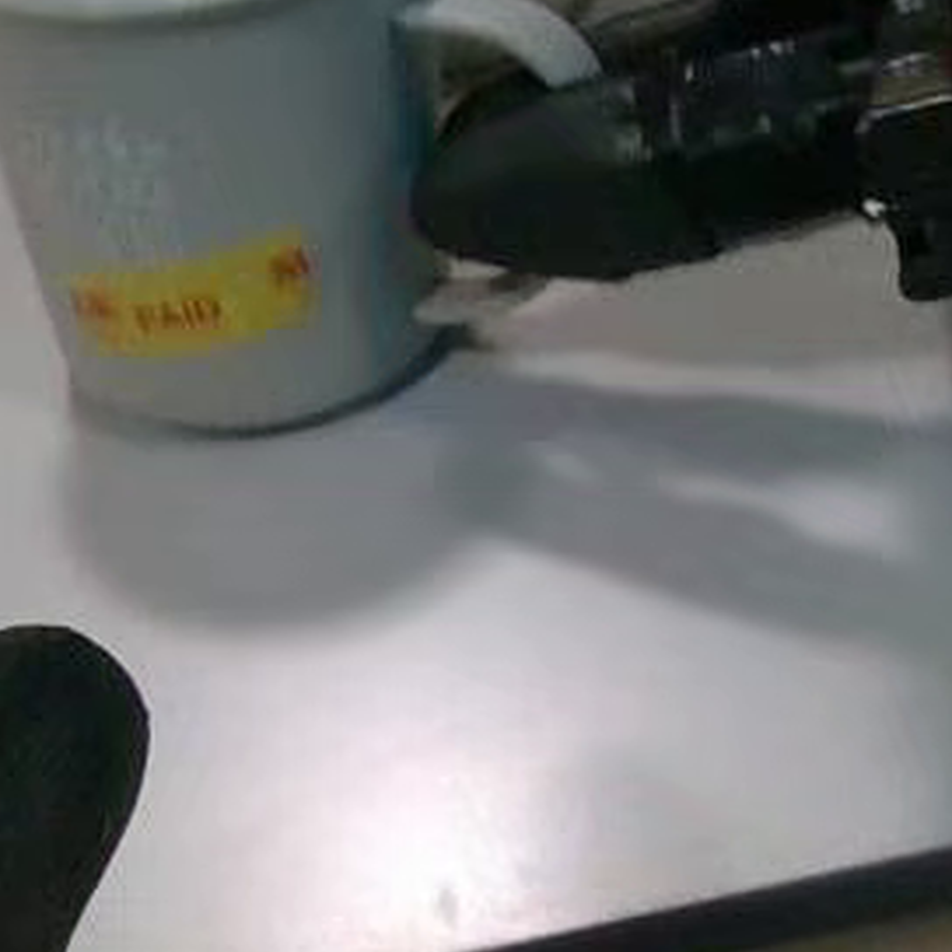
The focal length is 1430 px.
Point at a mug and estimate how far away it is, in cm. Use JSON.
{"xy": [204, 15], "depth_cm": 19.5}
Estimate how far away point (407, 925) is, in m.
0.19
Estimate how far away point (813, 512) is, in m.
0.23
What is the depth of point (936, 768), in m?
0.20
